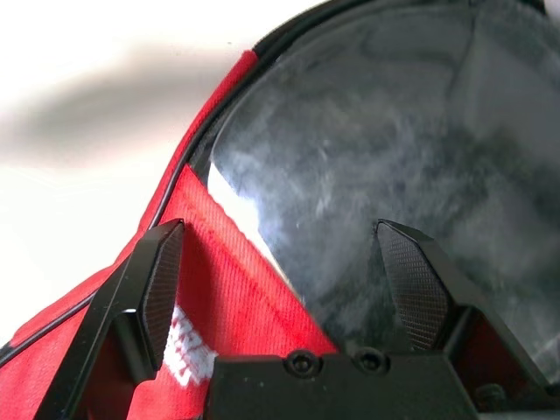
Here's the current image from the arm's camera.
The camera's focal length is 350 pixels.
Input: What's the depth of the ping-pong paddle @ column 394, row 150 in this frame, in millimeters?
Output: 134 mm
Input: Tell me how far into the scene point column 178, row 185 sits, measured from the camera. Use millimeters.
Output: 135 mm
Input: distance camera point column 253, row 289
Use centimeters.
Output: 13 cm
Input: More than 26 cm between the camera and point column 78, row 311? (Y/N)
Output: N
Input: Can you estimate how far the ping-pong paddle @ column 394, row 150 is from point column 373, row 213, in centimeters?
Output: 3 cm
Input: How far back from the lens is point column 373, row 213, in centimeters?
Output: 13 cm
